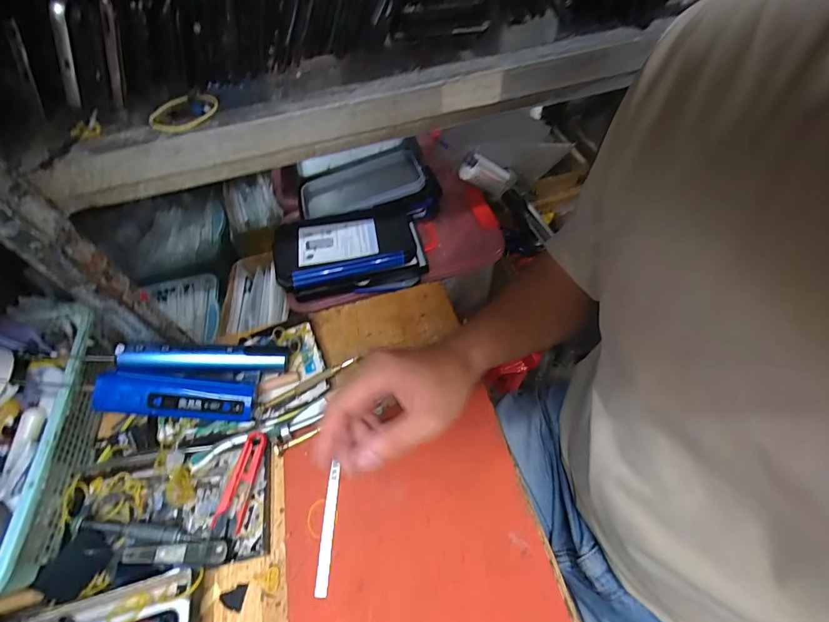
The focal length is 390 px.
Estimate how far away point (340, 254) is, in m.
0.49
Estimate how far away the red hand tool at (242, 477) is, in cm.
34.8
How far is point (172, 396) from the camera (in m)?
0.35
